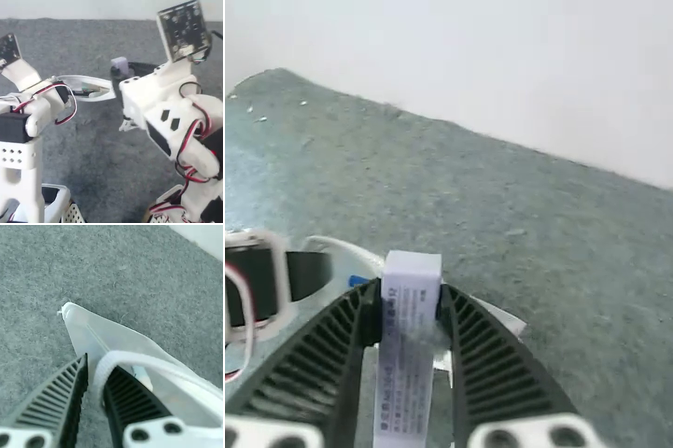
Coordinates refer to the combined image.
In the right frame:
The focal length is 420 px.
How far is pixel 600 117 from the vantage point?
533 millimetres

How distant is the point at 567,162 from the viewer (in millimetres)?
582

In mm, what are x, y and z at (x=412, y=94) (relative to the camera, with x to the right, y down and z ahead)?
(-58, -202, 656)

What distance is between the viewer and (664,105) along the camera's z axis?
48.3 centimetres

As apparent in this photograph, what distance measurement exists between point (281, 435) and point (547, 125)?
1.837 feet

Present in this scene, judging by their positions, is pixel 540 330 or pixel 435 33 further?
pixel 435 33

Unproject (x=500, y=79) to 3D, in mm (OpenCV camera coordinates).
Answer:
(68, -191, 557)

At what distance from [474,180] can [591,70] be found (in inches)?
7.60

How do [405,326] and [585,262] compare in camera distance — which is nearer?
[405,326]

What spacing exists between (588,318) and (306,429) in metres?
0.399

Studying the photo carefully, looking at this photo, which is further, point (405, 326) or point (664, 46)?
point (664, 46)

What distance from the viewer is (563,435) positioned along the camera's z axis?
77 mm

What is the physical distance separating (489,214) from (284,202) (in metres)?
0.283

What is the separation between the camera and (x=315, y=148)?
64.5cm

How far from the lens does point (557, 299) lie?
0.450 meters

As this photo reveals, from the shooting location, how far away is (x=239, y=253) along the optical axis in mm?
177

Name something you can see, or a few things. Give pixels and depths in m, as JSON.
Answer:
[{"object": "small white printed block", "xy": [407, 355], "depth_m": 0.131}]

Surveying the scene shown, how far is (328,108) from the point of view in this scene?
71.0 centimetres
